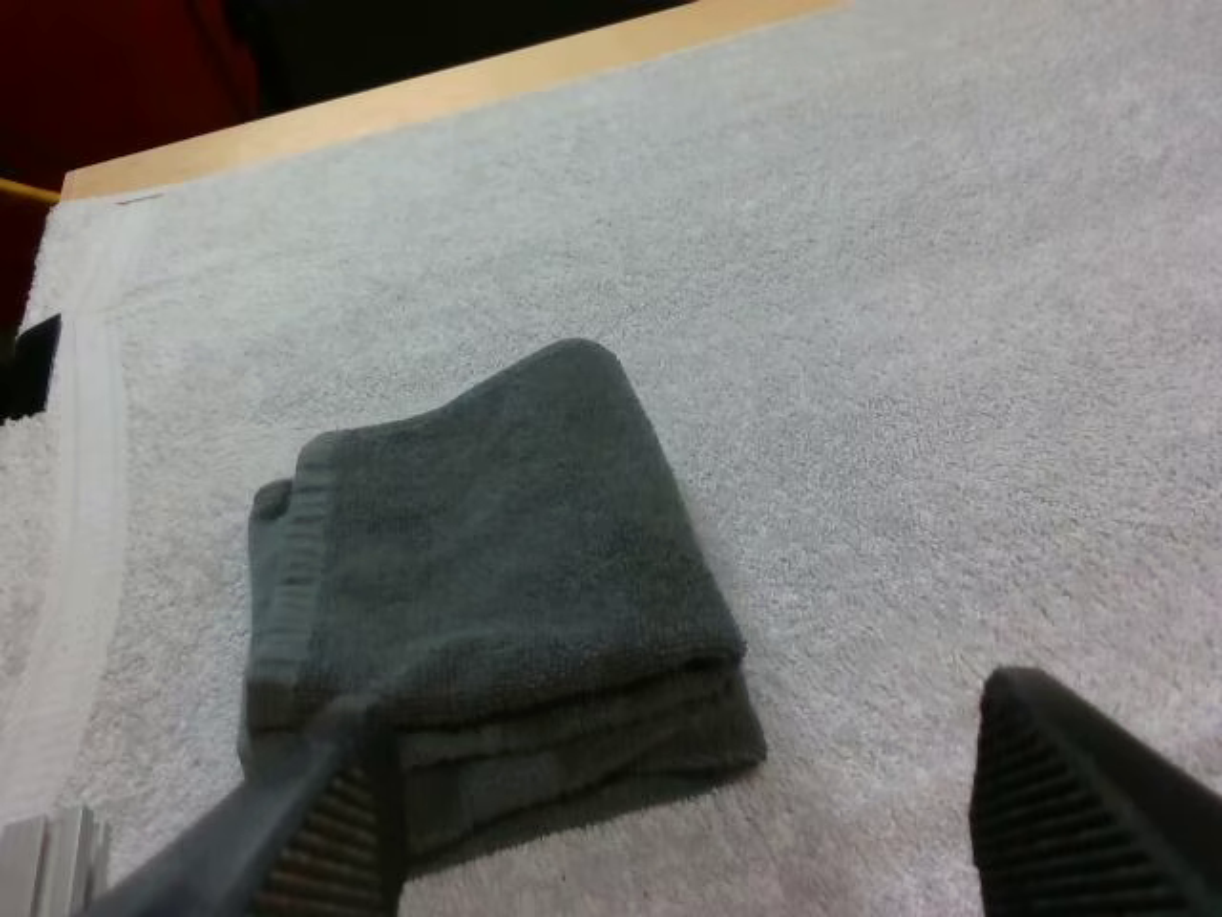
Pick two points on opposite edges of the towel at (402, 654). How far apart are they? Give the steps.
Real size: about 13.8 cm
Edge pixels: (245, 716), (693, 542)
Size in pixels = sqrt((693 - 245)^2 + (716 - 542)^2) = 481 px
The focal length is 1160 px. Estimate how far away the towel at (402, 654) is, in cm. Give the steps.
Distance from the camera = focal length * real size / size in pixels = 1160 * 13.8 / 481 = 33.3 cm
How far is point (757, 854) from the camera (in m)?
0.320
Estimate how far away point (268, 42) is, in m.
1.171
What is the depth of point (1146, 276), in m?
0.457
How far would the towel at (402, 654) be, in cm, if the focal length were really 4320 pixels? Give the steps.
Distance from the camera = focal length * real size / size in pixels = 4320 * 13.8 / 481 = 123.9 cm
